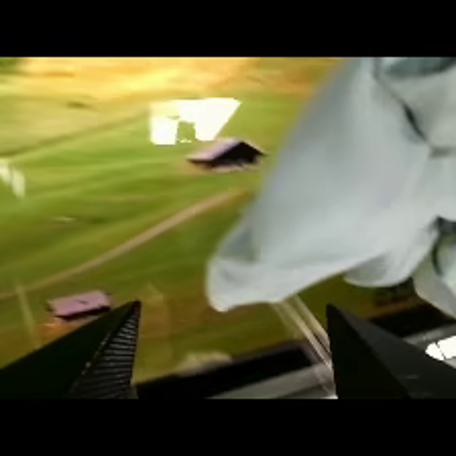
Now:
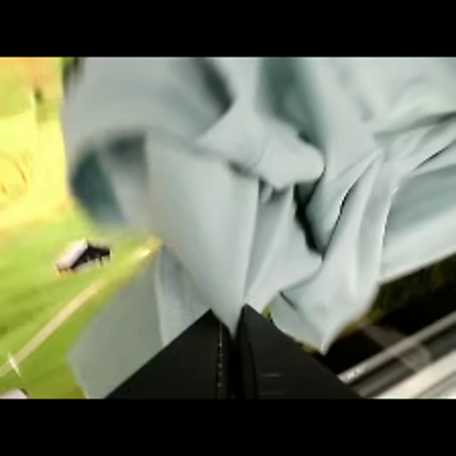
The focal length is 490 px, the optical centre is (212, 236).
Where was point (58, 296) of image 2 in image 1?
[179, 194]
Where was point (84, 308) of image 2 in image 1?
[203, 216]
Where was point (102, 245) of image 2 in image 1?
[258, 146]
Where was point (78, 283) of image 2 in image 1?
[208, 185]
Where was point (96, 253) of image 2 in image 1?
[249, 152]
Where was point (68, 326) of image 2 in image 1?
[176, 234]
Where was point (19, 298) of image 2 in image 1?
[132, 186]
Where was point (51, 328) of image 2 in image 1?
[156, 232]
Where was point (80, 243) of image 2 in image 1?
[232, 135]
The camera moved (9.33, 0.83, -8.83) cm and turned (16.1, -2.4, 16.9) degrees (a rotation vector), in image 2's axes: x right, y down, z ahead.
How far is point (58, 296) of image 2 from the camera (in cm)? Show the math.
Match in image 1: (179, 194)
Lens distortion: small
Without the rotation = (179, 194) rotated by (-16.1, 2.4, -16.9) degrees = (209, 340)
Disparity in x = 209 - 58 = 151 px
Pixels from centre = 209 - 212 = -3 px
Depth = (focal length * move right - pixels from centre * move ahead) / disparity = (490 * 9.33 - (-3) * (-8.83)) / 151 = (4571.7 - 26.49) / 151 = 4545.21 / 151 = 30.1 cm
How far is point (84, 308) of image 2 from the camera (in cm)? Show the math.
Match in image 1: (203, 216)
Lens distortion: small
Without the rotation = (203, 216) rotated by (-16.1, 2.4, -16.9) degrees = (239, 355)
Disparity in x = 239 - 84 = 155 px
Pixels from centre = 239 - 212 = 27 px
Depth = (focal length * move right - pixels from centre * move ahead) / disparity = (490 * 9.33 - 27 * (-8.83)) / 155 = (4571.7 - (-238.41)) / 155 = 4810.11 / 155 = 31.0 cm
